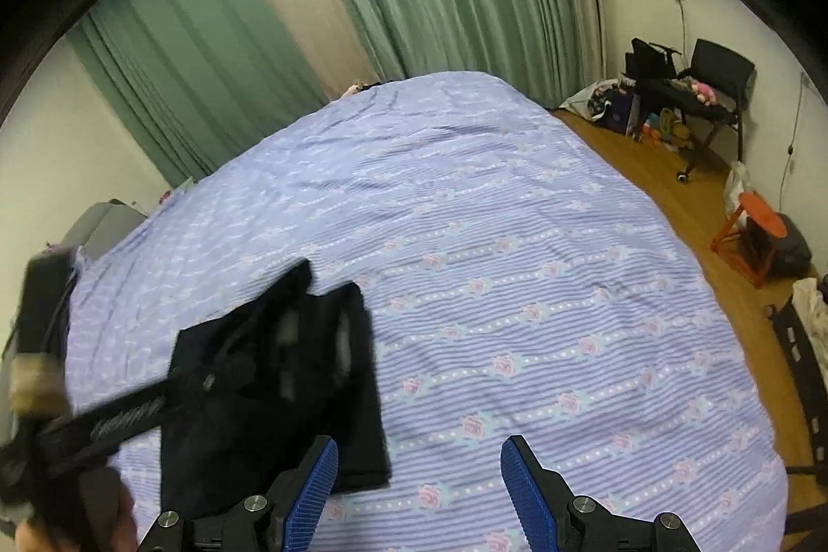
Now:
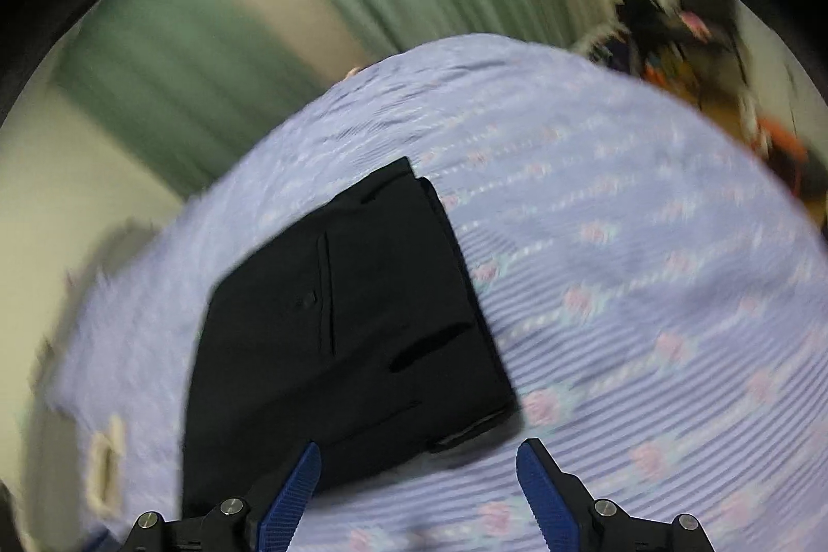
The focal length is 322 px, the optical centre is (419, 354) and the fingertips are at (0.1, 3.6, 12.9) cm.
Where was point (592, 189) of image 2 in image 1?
[519, 314]
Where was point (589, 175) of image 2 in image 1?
[521, 298]
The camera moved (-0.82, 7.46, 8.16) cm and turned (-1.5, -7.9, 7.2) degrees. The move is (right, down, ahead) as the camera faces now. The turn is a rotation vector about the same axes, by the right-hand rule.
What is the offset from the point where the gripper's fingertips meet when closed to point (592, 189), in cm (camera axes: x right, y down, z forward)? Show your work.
In image 1: (519, 314)
Lens distortion: too large to triangulate
Estimated depth ≈ 20.8 cm
Right of the camera ≈ 14.1 cm
Down from the camera ≈ -13.4 cm
Offset = (right, down, depth) - fingertips = (14.1, -13.4, 20.8) - (0.1, 3.6, 12.9) = (14.0, -17.0, 7.9) cm
Is that point where the fingertips would close? no
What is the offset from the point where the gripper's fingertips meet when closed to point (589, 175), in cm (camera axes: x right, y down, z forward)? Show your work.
In image 1: (521, 298)
Lens distortion: too large to triangulate
Estimated depth ≈ 21.6 cm
Right of the camera ≈ 14.6 cm
Down from the camera ≈ -15.4 cm
Offset = (right, down, depth) - fingertips = (14.6, -15.4, 21.6) - (0.1, 3.6, 12.9) = (14.5, -19.0, 8.7) cm
Is that point where the fingertips would close? no
